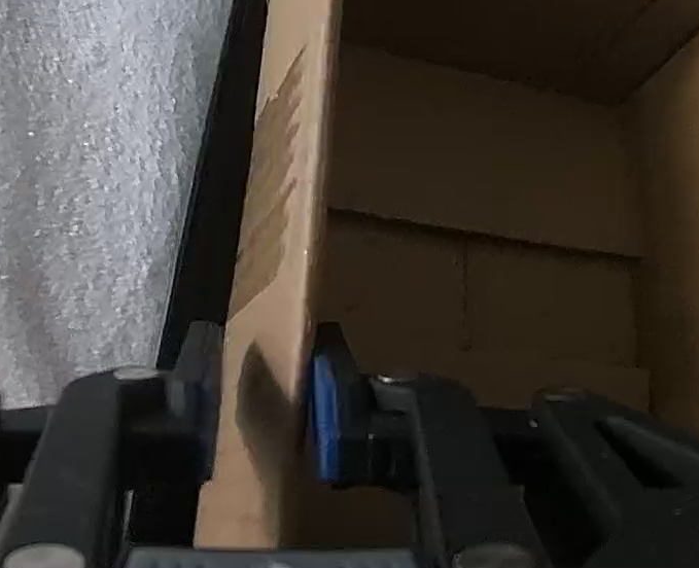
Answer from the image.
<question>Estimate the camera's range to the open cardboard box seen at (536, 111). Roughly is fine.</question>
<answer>25cm from the camera.</answer>
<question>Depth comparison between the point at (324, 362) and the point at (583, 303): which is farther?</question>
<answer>That would be the point at (583, 303).</answer>
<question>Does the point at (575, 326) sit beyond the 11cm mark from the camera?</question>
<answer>yes</answer>
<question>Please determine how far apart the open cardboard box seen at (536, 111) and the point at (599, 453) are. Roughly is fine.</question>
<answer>The distance is about 18cm.</answer>
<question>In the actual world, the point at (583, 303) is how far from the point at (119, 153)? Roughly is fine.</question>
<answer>About 15cm.</answer>
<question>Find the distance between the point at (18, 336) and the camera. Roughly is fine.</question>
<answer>It's 20cm away.</answer>
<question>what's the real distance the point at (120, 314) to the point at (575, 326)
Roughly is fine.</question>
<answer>About 14cm apart.</answer>
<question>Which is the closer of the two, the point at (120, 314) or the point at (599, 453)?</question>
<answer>The point at (599, 453), I think.</answer>
